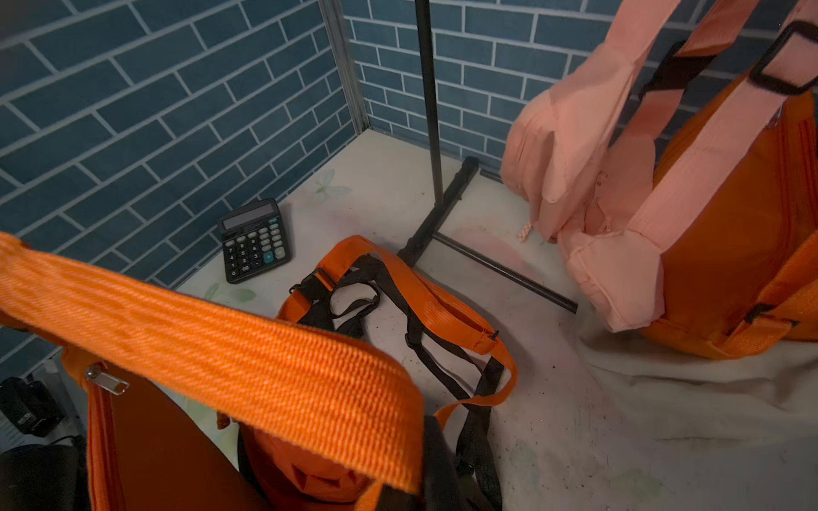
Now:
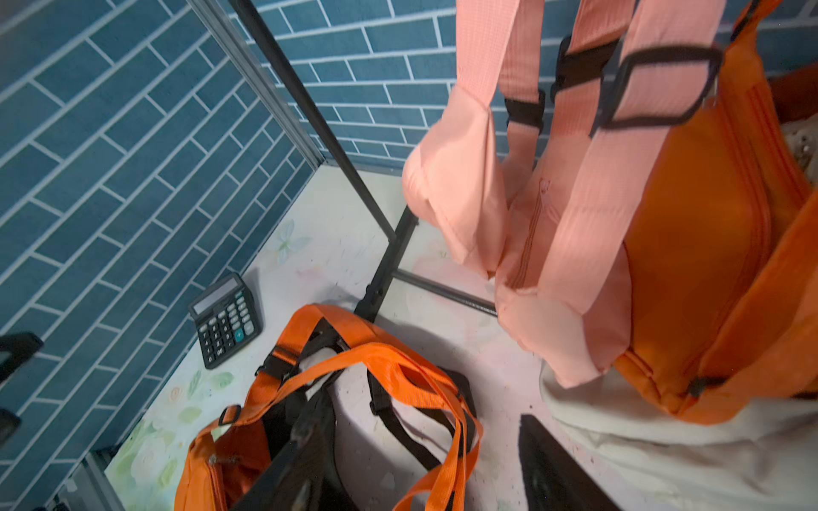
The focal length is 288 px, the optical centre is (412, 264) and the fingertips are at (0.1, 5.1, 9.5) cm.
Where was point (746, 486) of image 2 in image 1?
[770, 406]
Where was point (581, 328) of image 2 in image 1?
[657, 267]
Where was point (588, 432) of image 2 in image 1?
[622, 375]
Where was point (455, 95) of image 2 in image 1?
[601, 50]
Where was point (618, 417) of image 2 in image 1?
[653, 361]
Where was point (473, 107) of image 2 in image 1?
[619, 59]
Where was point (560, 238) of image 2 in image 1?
[671, 176]
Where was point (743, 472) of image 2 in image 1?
[765, 397]
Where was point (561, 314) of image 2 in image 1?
[645, 251]
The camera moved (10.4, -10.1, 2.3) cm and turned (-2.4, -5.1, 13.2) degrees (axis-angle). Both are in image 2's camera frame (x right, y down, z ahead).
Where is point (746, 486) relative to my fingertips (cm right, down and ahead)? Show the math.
In image 1: (770, 406)
Lens distortion: small
With the camera's turn undone = (770, 406) rotated by (2.4, 5.1, -13.2) degrees = (863, 311)
Shift in y = 311 − 486 = -175 px
Pixels from centre = 311 − 264 = 47 px
Depth = (focal length × move down − pixels from centre × move ahead) ÷ shift = (288 × (-10.1) − 47 × 2.3) ÷ (-175) = (-2908.8 − 108.1) ÷ (-175) = -3016.9 ÷ (-175) = 17.2 cm
Right of the camera ≈ 20.1 cm
Down from the camera ≈ 12.4 cm
Offset = (right, down, depth) − fingertips = (20.1, 12.4, 17.2) − (0.1, 5.1, 9.5) = (20.0, 7.3, 7.7) cm
Between the fingers? no
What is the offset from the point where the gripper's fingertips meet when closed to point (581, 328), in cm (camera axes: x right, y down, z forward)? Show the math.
In image 1: (657, 267)
Lens distortion: small
With the camera's turn undone = (657, 267) rotated by (2.4, 5.1, -13.2) degrees = (698, 191)
Shift in y = 191 − 328 = -137 px
Pixels from centre = 191 − 264 = -73 px
Depth = (focal length × move down − pixels from centre × move ahead) ÷ shift = (288 × (-10.1) − (-73) × 2.3) ÷ (-137) = (-2908.8 − (-167.9)) ÷ (-137) = -2740.9 ÷ (-137) = 20.0 cm
Right of the camera ≈ 11.7 cm
Down from the camera ≈ 4.2 cm
Offset = (right, down, depth) − fingertips = (11.7, 4.2, 20.0) − (0.1, 5.1, 9.5) = (11.6, -0.9, 10.5) cm
Between the fingers? no
